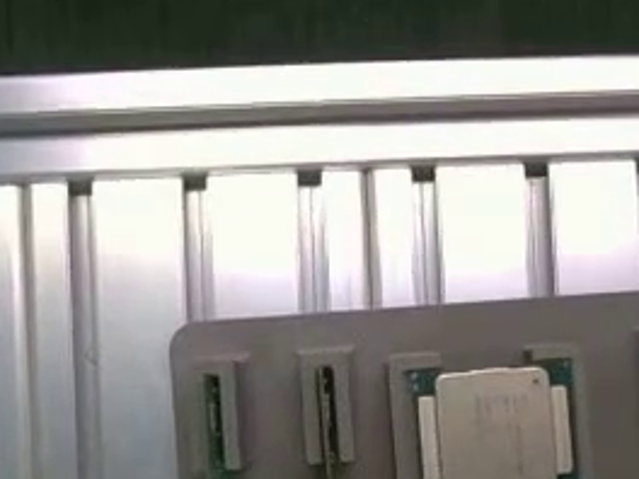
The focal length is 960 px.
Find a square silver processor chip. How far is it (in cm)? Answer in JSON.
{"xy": [494, 412], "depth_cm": 31.0}
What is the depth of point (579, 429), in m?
0.313
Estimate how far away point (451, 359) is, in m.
0.324
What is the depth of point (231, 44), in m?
1.179
